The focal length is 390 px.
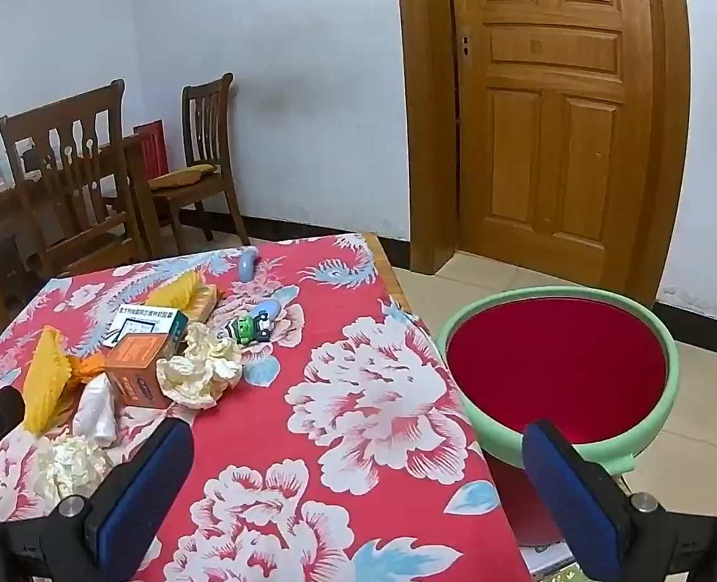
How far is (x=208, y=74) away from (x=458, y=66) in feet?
4.302

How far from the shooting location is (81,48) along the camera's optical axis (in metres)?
1.723

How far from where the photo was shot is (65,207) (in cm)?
91.7

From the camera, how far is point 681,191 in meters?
0.882

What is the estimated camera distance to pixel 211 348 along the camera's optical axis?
0.952 ft

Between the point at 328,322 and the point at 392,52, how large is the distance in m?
1.274

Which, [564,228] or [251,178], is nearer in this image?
[564,228]

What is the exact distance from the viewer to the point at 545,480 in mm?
86

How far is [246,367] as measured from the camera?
0.315m

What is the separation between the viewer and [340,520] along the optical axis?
190mm

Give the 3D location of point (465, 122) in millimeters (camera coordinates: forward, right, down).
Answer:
(1478, 443, -704)

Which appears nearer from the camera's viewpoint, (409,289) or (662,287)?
(662,287)

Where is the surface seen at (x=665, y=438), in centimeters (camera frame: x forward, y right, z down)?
(74.2, 81.9, 38.0)

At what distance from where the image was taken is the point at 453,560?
0.162 meters

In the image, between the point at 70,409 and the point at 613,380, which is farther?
the point at 613,380

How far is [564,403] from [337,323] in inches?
13.46

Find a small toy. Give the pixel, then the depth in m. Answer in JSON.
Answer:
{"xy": [251, 326], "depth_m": 0.344}

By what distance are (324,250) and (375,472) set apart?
348 mm
